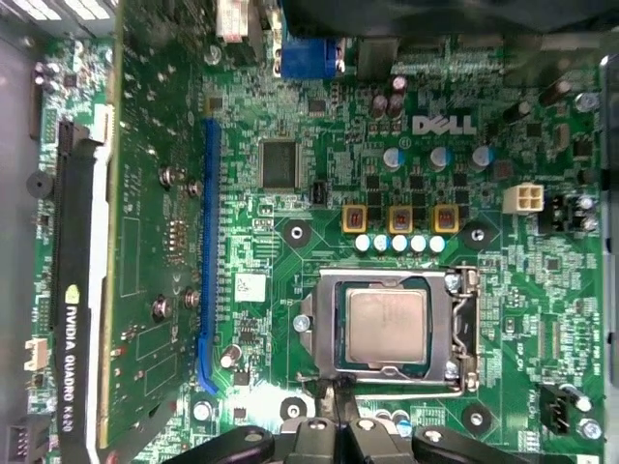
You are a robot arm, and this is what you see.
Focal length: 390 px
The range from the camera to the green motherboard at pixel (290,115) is 7 in.
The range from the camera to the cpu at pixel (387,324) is 6 in.
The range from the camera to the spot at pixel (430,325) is 6 in.
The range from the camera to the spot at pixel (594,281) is 6 in.
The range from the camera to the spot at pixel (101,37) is 7 in.
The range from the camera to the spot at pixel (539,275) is 6 in.
